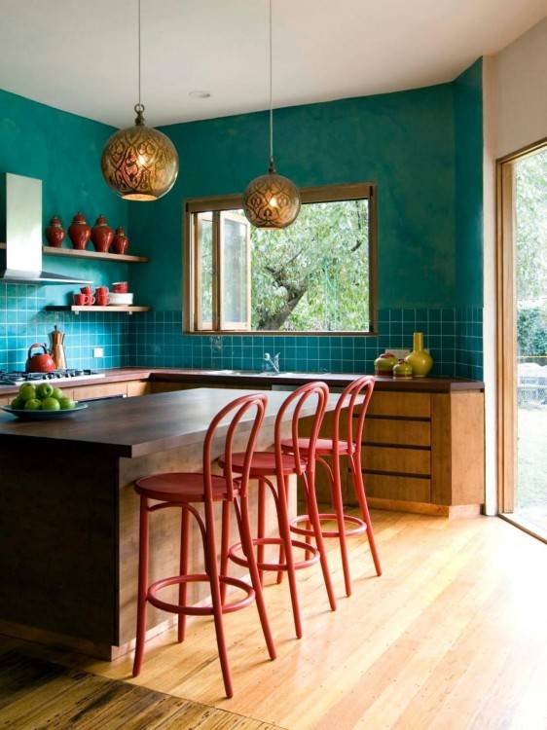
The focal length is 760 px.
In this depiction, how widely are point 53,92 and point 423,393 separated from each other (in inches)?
130

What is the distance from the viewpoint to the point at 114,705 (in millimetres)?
2404

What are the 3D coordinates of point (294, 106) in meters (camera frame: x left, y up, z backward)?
(-0.16, 1.95, -5.76)

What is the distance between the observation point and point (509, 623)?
307 centimetres

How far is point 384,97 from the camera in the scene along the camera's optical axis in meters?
5.43

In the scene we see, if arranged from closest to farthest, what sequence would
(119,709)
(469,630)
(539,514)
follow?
(119,709)
(469,630)
(539,514)

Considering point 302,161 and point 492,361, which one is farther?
point 302,161

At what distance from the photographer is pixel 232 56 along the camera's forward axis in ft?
15.4

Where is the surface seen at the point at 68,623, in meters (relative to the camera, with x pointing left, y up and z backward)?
(0.73, -0.92, -2.73)

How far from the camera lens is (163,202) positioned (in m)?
6.34

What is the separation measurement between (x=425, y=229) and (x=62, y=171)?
2.75 meters

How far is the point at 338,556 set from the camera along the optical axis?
397cm

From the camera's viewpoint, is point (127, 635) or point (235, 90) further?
point (235, 90)

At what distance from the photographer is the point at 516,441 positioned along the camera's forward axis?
473cm

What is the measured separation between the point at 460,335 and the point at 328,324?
105cm

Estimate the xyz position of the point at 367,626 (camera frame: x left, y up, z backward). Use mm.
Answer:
(-375, -1043, -3049)

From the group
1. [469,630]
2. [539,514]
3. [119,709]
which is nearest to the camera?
[119,709]

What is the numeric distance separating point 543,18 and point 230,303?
3.10 meters

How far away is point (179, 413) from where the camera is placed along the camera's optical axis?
3.17m

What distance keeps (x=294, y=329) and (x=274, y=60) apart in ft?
6.62

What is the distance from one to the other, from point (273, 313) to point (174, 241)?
104 cm

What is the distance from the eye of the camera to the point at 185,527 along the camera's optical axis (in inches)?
117

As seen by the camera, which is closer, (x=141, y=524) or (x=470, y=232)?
(x=141, y=524)
